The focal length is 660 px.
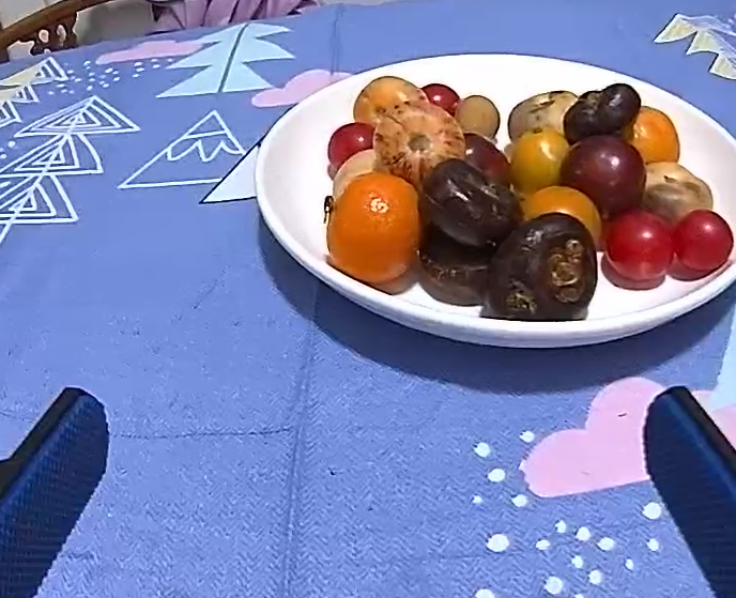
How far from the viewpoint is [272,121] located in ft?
1.400

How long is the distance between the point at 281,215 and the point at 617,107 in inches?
6.51

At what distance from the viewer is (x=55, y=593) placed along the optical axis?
0.191 meters

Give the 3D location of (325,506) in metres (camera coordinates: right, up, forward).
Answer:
(-0.014, -0.071, 0.218)

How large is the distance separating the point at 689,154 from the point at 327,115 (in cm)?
21.2

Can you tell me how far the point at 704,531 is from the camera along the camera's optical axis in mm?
88

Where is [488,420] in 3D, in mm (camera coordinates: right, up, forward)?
(45, -46, 241)

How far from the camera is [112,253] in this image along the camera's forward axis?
12.94 inches

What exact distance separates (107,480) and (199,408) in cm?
4.7

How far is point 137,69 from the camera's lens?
50.4 cm

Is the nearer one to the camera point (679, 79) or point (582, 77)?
point (582, 77)

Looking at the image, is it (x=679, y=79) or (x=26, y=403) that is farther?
(x=679, y=79)

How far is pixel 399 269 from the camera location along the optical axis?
0.877 ft

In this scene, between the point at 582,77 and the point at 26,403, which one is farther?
the point at 582,77

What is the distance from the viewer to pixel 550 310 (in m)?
0.243

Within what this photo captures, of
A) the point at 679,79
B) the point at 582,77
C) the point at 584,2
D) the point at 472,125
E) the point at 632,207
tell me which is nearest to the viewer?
the point at 632,207

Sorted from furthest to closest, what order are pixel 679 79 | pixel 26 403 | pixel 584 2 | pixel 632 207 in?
pixel 584 2, pixel 679 79, pixel 632 207, pixel 26 403

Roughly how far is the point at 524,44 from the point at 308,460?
0.405m

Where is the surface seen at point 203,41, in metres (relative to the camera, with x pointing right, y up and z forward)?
(-0.147, 0.224, 0.537)

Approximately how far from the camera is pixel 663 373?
0.817 feet

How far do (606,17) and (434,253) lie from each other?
1.362ft

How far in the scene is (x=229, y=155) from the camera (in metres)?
0.396

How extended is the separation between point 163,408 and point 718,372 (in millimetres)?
226
